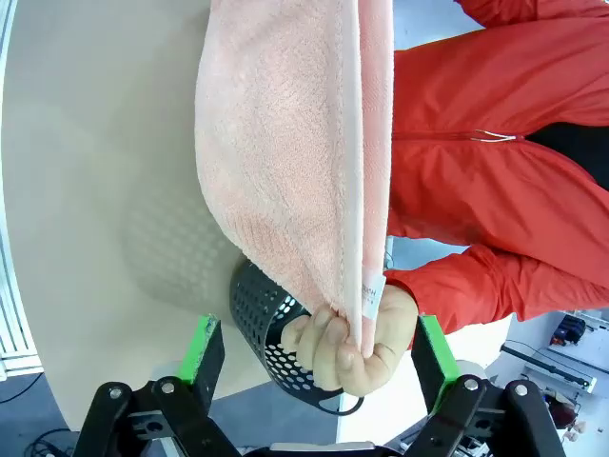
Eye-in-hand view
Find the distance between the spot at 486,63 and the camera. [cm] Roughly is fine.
Approx. 43 centimetres.
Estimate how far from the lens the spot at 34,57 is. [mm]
Approx. 352 millimetres.
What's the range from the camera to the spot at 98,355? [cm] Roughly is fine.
Approx. 50 centimetres.
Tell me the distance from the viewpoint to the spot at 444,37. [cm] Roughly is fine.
Approx. 216 centimetres.
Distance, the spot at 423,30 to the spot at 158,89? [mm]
Approx. 2221 millimetres.
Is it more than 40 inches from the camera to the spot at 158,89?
No.
